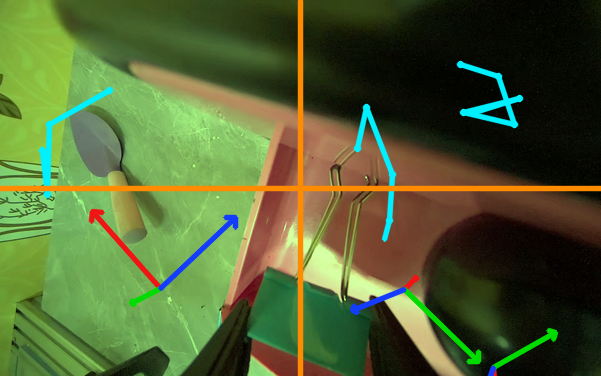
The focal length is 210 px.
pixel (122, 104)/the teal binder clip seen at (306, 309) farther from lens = Pixel (122, 104).
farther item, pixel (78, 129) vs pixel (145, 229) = Pixel (78, 129).
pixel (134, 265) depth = 28.4 centimetres.
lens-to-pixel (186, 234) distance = 25.6 centimetres.
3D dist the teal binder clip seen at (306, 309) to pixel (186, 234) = 22.4 centimetres.
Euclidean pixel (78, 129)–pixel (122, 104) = 9.2 centimetres.
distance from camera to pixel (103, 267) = 30.3 centimetres.
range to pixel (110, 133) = 29.7 centimetres.
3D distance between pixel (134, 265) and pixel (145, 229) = 6.7 centimetres.
